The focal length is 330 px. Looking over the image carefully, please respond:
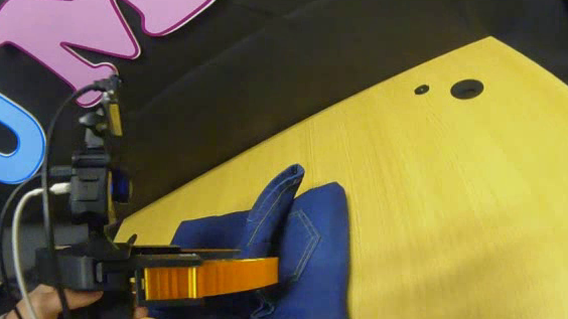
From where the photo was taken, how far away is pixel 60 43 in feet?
1.360

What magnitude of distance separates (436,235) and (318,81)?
0.358 m

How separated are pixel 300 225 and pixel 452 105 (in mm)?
296

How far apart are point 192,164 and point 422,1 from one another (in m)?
0.572

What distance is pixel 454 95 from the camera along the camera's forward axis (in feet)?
1.407

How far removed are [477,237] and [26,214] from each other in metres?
1.006

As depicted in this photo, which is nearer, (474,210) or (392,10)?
(474,210)

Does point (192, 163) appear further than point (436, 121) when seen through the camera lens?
Yes

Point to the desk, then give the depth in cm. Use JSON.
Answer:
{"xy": [494, 243], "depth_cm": 25.1}

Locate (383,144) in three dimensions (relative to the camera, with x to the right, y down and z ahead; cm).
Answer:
(14.3, -2.8, 44.9)

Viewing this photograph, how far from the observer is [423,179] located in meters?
0.362

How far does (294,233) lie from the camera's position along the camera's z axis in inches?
14.03

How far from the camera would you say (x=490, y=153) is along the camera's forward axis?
0.326 metres

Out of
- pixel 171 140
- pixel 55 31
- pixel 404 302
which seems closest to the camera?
pixel 404 302

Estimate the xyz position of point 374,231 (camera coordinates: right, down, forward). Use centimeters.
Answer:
(10.5, 8.9, 34.8)

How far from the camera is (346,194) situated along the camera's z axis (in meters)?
0.418

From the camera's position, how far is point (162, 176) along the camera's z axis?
0.681 metres

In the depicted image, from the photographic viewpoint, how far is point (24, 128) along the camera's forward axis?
0.509m
